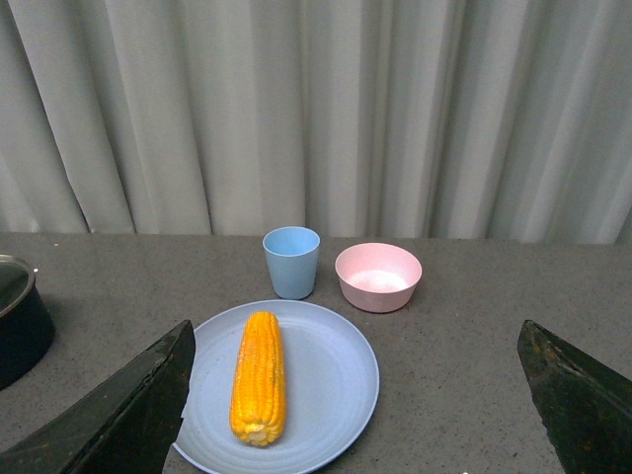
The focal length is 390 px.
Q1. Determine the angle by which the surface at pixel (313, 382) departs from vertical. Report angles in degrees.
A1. 89°.

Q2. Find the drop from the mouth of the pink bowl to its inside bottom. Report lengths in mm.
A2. 40 millimetres.

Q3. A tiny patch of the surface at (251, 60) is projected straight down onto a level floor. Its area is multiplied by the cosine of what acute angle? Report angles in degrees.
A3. 89°.

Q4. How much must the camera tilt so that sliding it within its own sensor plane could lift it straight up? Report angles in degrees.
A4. 30°.

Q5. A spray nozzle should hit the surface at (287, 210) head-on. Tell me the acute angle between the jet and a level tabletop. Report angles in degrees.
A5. 2°.

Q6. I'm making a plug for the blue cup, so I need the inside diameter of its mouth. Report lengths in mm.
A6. 72 millimetres.

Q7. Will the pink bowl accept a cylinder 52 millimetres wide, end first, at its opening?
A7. Yes.

